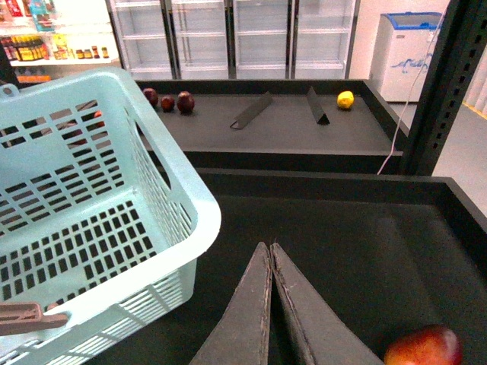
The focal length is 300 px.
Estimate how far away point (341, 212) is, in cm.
71.9
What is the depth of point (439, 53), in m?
0.618
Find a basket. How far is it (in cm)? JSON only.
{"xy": [115, 191], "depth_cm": 46.7}
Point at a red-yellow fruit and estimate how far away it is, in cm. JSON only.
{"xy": [425, 347], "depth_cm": 40.0}
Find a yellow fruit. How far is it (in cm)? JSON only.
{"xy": [346, 99], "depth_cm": 125.2}
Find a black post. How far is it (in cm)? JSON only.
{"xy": [441, 84], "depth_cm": 63.5}
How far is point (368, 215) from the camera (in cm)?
70.7
